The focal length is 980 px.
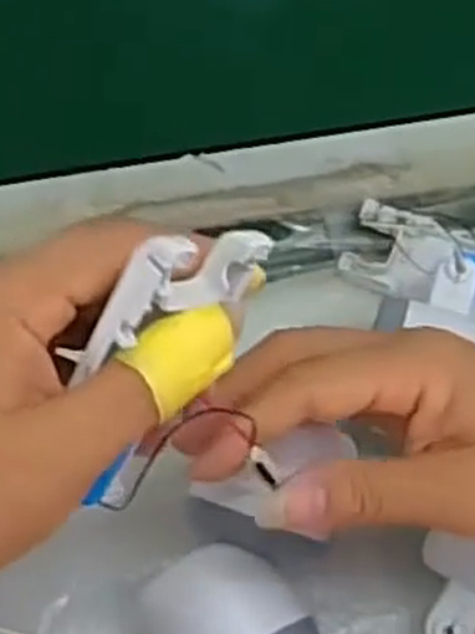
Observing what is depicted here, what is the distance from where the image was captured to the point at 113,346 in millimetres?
253

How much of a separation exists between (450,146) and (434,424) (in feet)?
0.828

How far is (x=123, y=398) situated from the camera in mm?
248

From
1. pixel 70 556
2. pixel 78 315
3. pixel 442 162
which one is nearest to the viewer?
pixel 78 315

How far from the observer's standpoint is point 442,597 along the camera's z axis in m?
0.402

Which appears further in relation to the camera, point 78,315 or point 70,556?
point 70,556

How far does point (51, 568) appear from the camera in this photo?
0.414 meters

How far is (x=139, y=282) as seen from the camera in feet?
0.800

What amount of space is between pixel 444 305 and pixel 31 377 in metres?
0.236

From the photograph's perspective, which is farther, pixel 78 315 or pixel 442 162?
pixel 442 162

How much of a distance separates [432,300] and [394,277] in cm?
3.7

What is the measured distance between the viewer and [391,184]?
1.650ft

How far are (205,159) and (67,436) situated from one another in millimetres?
282

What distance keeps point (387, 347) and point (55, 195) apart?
0.787ft

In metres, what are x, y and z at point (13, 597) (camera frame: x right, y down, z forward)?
(-0.097, 0.121, 0.409)

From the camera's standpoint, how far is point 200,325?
257 mm

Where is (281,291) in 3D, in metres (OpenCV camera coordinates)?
(0.020, -0.011, 0.458)

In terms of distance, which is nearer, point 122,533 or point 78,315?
point 78,315

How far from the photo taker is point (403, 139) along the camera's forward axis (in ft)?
1.684

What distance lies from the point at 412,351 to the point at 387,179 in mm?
212

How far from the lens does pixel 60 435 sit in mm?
245

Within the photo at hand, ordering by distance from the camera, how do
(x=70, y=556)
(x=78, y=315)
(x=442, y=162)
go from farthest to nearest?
(x=442, y=162) > (x=70, y=556) > (x=78, y=315)

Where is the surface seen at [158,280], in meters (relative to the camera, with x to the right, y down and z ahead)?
(-0.020, -0.009, 0.243)
